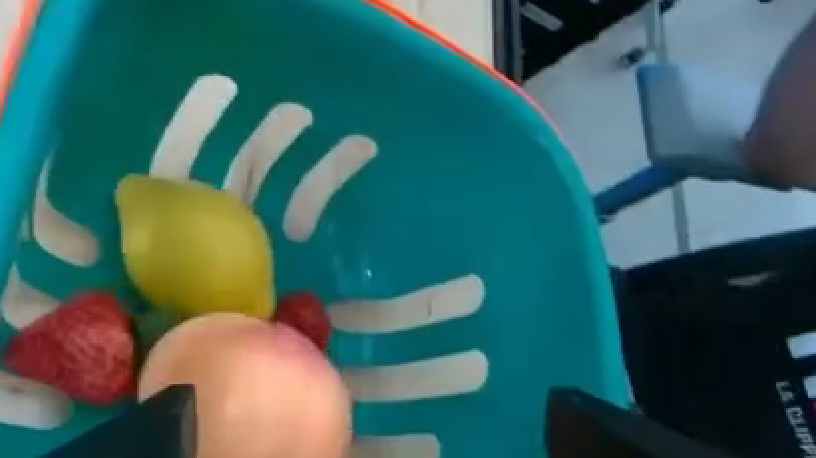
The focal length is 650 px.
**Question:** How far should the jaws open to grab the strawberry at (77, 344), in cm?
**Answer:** 3 cm, roughly.

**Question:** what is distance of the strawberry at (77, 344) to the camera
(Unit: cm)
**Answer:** That's 18 cm.

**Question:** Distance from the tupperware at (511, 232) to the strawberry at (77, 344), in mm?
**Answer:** Straight line: 140 mm.

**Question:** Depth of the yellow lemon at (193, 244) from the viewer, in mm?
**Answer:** Approximately 191 mm.

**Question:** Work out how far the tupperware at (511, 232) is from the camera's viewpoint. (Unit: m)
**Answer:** Maybe 0.21 m.

